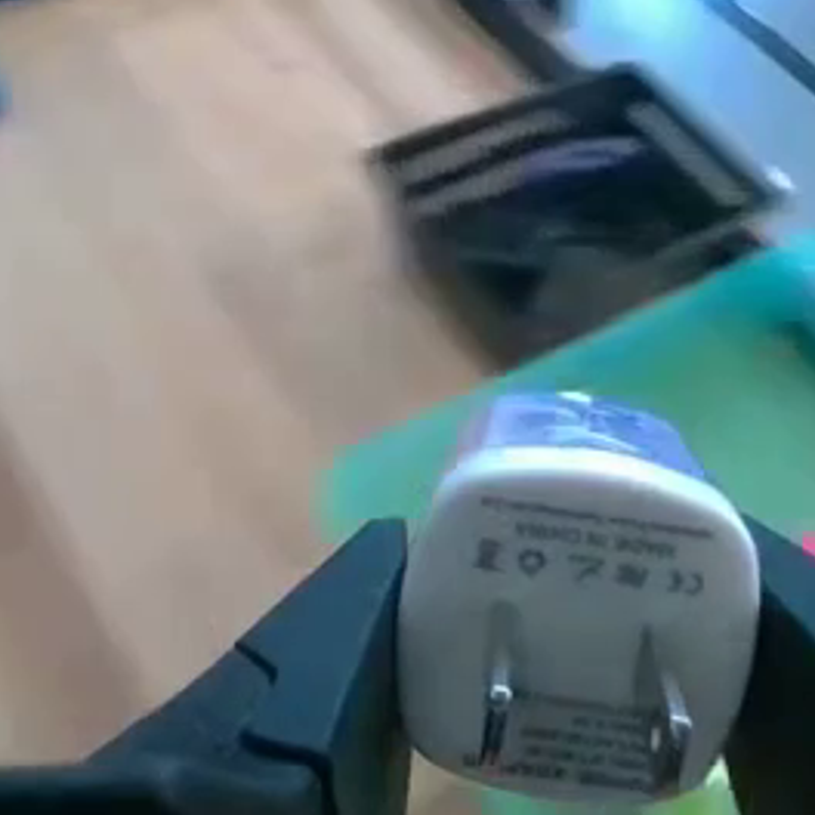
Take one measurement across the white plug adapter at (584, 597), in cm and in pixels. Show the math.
Real size ≈ 2.9 cm
Edges: (406, 579), (759, 616)
Size in pixels = √((759 − 406)² + (616 − 579)²) = 355 px
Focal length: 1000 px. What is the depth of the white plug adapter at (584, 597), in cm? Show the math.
Distance = focal length × real size / size in pixels = 1000 × 2.9 / 355 = 8.2 cm
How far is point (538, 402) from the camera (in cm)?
10.2
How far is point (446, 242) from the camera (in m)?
0.41
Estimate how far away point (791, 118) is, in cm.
201.2
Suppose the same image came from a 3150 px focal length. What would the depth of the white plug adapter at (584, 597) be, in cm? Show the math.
Distance = focal length × real size / size in pixels = 3150 × 2.9 / 355 = 25.7 cm
